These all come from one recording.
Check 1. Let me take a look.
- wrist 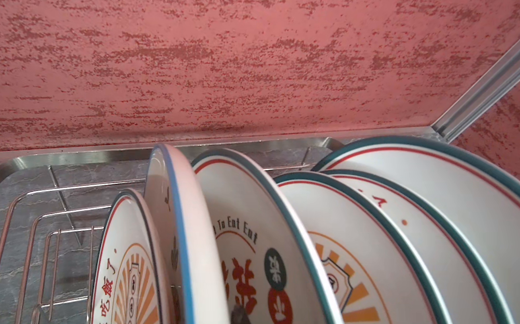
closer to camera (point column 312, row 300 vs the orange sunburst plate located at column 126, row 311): point column 312, row 300
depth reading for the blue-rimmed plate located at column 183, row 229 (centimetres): 8
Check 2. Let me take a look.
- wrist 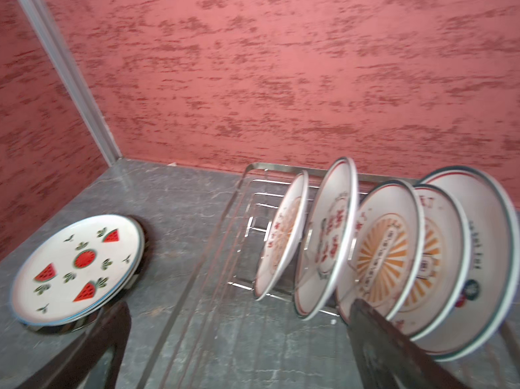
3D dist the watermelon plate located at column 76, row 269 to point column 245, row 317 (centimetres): 31
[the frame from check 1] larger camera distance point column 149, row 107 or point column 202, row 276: point column 149, row 107
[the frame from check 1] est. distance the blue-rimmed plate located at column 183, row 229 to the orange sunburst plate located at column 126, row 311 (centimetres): 13
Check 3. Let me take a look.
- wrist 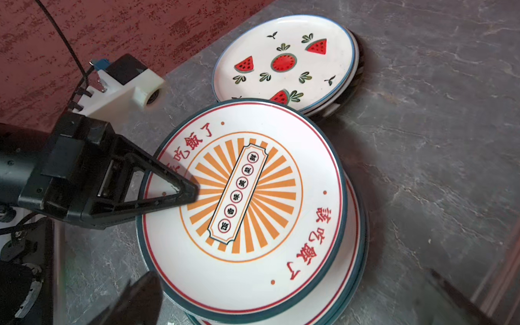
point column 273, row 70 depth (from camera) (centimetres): 38
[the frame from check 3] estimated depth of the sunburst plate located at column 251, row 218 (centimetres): 23
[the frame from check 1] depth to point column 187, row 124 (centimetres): 38
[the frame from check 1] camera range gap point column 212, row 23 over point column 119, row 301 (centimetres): 10
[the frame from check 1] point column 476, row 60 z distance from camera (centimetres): 49
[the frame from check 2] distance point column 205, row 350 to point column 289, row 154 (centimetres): 40
